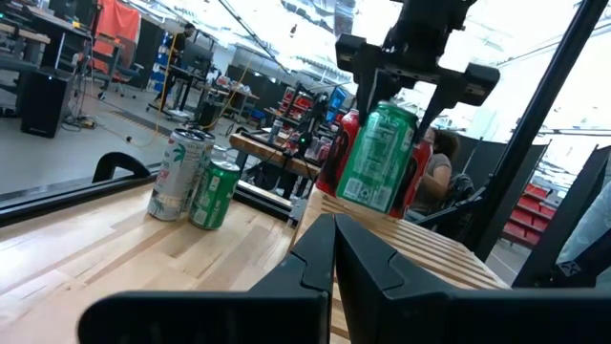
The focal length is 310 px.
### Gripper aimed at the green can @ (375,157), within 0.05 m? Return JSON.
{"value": false}

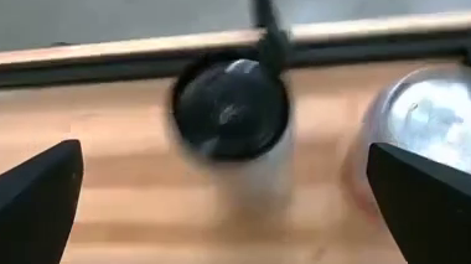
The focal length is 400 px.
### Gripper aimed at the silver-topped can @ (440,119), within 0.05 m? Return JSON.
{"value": false}

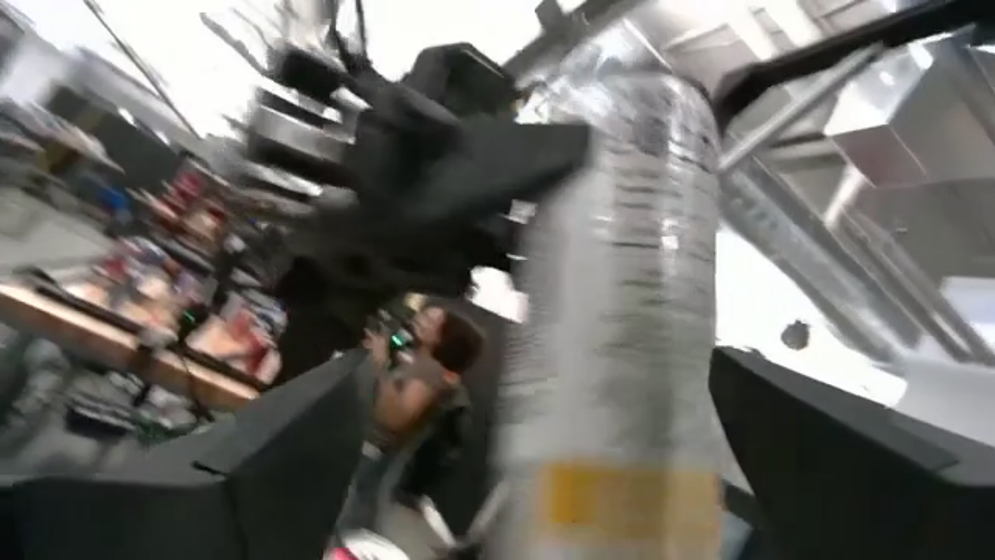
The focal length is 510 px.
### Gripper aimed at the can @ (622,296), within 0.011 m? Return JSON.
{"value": false}

